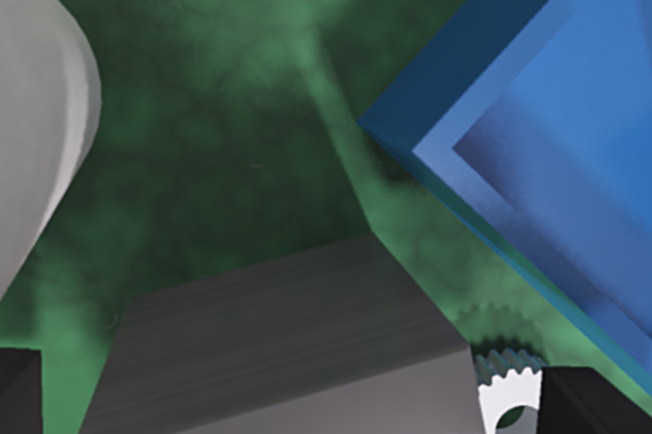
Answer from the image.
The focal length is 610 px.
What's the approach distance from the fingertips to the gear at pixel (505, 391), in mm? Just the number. 26
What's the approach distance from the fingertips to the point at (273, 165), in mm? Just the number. 27
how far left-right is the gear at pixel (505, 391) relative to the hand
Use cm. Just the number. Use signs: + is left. -4.9
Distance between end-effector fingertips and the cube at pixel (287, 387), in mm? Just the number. 30
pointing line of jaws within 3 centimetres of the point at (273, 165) No.
